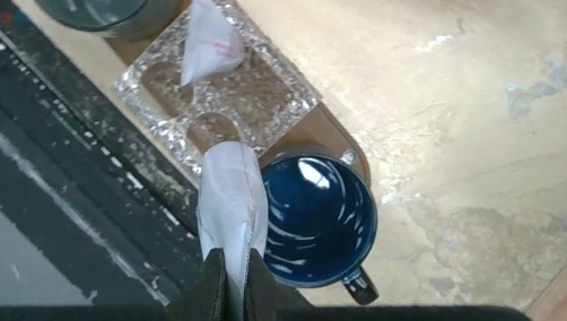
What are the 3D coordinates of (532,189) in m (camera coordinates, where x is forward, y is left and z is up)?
(0.431, -0.209, -0.024)

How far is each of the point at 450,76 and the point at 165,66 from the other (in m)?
0.240

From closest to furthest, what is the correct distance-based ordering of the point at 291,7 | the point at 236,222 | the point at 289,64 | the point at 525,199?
1. the point at 236,222
2. the point at 289,64
3. the point at 291,7
4. the point at 525,199

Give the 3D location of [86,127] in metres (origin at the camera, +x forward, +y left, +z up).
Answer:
(0.421, 0.175, 0.029)

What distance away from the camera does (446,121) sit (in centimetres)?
42.2

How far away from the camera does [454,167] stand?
42.8 centimetres

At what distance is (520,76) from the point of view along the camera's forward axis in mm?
416

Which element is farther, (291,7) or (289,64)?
(291,7)

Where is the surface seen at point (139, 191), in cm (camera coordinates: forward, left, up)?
(42.7, 12.8, -2.7)

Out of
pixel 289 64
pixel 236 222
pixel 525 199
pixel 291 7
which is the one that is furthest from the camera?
pixel 525 199

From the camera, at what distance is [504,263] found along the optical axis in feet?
1.448

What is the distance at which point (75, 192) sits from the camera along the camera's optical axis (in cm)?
42.5

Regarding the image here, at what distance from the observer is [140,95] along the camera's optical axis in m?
0.311

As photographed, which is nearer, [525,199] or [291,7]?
[291,7]

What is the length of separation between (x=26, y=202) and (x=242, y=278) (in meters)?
0.377

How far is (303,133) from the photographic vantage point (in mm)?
389

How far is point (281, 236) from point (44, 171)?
221 mm

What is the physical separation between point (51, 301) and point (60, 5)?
27.1cm

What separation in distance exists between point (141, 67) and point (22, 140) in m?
0.184

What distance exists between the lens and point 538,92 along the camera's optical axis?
419 millimetres

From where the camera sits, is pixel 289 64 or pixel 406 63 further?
pixel 406 63

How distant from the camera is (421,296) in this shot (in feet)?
1.463

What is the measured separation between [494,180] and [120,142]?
323mm
